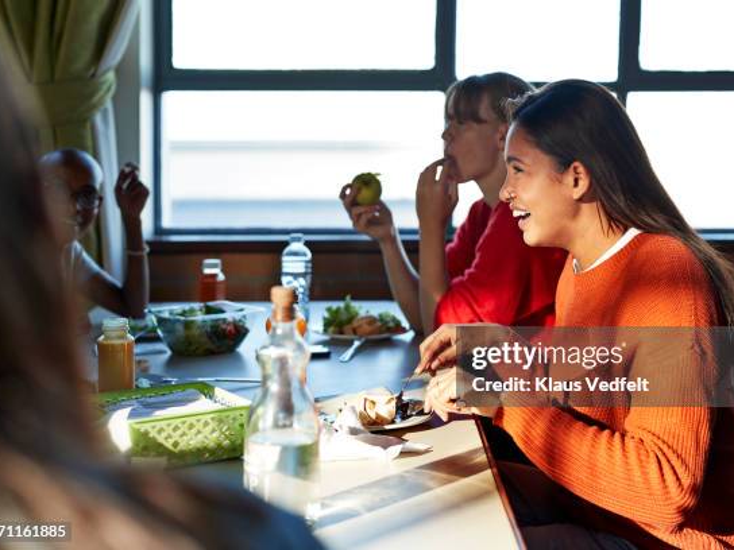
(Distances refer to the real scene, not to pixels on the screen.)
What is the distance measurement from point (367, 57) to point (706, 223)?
4.51 feet

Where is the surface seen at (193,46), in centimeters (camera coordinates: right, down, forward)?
(-62, -81, 390)

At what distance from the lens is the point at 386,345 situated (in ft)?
7.84

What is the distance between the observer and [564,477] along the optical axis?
1421 millimetres

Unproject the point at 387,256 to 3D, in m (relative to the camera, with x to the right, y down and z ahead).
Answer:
(0.05, -0.05, 2.72)

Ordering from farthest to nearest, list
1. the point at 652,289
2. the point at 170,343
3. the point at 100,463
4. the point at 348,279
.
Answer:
the point at 348,279, the point at 170,343, the point at 652,289, the point at 100,463

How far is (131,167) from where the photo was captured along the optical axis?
2.84 metres

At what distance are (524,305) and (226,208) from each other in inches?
121

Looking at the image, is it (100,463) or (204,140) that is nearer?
(100,463)

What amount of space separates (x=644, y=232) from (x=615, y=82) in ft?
7.84

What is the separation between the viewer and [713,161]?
13.6 ft

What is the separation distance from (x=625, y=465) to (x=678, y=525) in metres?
0.11

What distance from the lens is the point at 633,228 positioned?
1.61 m

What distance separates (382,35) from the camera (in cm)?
386

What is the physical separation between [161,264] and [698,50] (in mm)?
2051

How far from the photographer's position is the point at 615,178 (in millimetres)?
1627

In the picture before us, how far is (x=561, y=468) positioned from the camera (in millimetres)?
1421

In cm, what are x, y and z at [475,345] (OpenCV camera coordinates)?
(18, 12, 178)

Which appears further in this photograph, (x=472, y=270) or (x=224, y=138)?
(x=224, y=138)

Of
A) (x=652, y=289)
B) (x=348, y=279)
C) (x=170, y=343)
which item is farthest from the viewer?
(x=348, y=279)

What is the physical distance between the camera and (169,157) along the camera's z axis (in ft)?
13.2

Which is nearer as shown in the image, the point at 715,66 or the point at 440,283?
the point at 440,283

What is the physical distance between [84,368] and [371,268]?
130 inches
